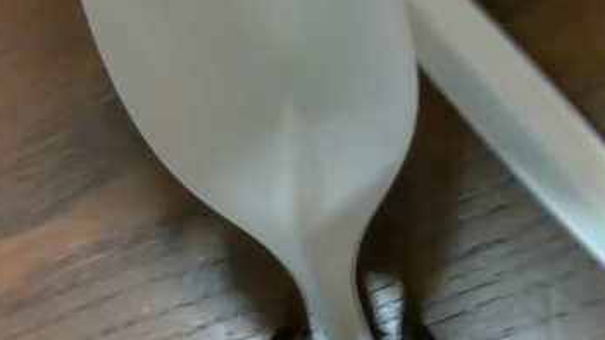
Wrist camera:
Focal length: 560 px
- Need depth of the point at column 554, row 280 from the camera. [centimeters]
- 8.6 cm, roughly.
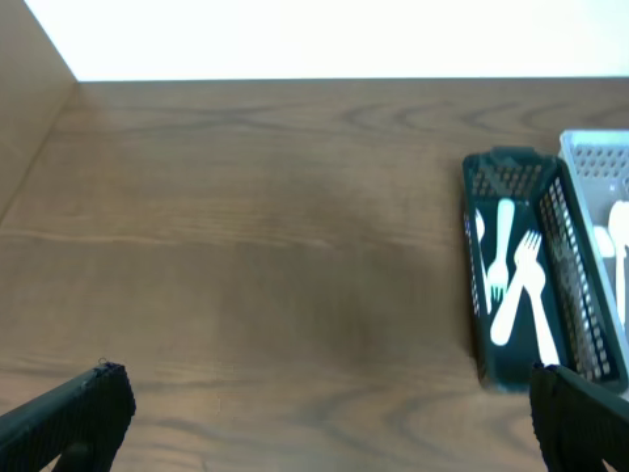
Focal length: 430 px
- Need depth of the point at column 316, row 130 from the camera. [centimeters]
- 70.0 cm, roughly.
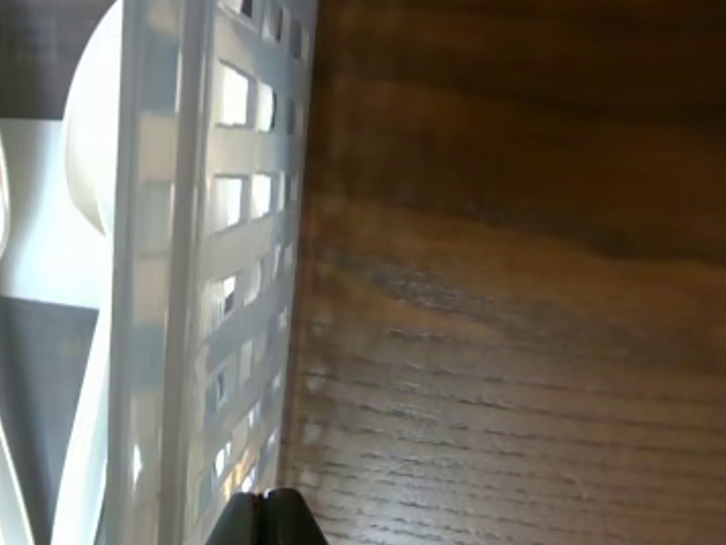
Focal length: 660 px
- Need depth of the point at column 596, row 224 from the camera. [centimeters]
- 14.3 cm, roughly.
